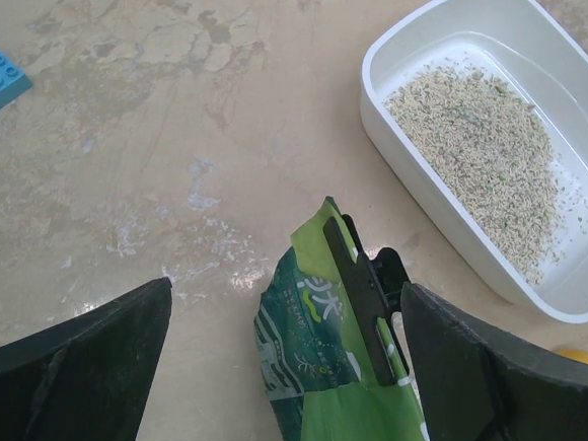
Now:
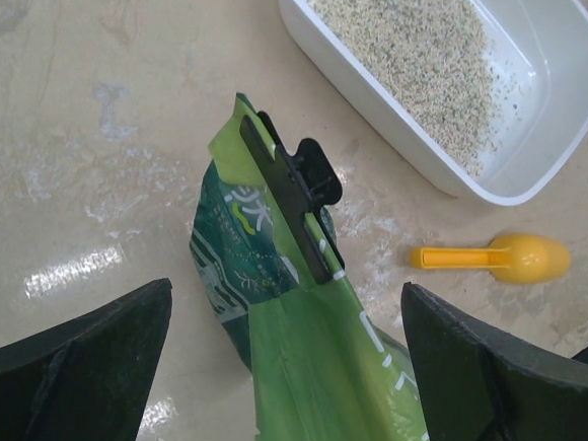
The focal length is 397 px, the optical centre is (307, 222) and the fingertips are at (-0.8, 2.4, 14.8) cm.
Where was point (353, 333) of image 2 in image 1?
out of view
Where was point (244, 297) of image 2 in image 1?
[299, 380]
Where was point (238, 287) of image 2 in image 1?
[295, 369]
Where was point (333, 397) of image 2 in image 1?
out of view
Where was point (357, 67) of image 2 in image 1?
[425, 168]
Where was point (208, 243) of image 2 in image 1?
[272, 322]
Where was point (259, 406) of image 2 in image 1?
out of view
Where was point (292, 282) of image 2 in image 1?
[351, 375]
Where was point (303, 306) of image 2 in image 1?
[360, 403]
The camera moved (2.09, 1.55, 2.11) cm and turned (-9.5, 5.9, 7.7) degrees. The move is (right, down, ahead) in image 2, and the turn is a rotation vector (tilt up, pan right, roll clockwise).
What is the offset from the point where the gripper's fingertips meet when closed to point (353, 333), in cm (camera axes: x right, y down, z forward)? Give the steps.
In image 1: out of view, so can't triangulate
Depth by eye ≈ 19.8 cm
Right of the camera = (x − centre x) × depth ÷ focal length = (353 − 307) × 19.8 ÷ 397 = 2.3 cm
Down from the camera = (y − centre y) × depth ÷ focal length = (333 − 222) × 19.8 ÷ 397 = 5.5 cm
From the fingertips = (right, down, depth) − fingertips = (2.3, 5.5, 19.8) − (-0.8, 2.4, 14.8) = (3.1, 3.1, 5.0) cm
Would the fingertips close on that exact spot? no
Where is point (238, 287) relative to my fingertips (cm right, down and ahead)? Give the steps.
In image 1: (295, 369)
Lens distortion: small
Without the rotation = (295, 369) rotated by (9.5, -5.9, -7.7) degrees = (270, 302)
Shift in x = 270 − 238 = 32 px
Pixels from centre = 270 − 307 = -37 px
Depth = (focal length × move right − pixels from centre × move ahead) ÷ shift = (397 × 2.09 − (-37) × 2.11) ÷ 32 = (829.73 − (-78.07)) ÷ 32 = 907.8 ÷ 32 = 28.4 cm
Right of the camera = (x − centre x) × depth ÷ focal length = (238 − 307) × 28.4 ÷ 397 = -4.9 cm
Down from the camera = (y − centre y) × depth ÷ focal length = (287 − 222) × 28.4 ÷ 397 = 4.6 cm
From the fingertips = (right, down, depth) − fingertips = (-4.9, 4.6, 28.4) − (-0.8, 2.4, 14.8) = (-4.1, 2.2, 13.6) cm
Would the fingertips close on that exact spot? no
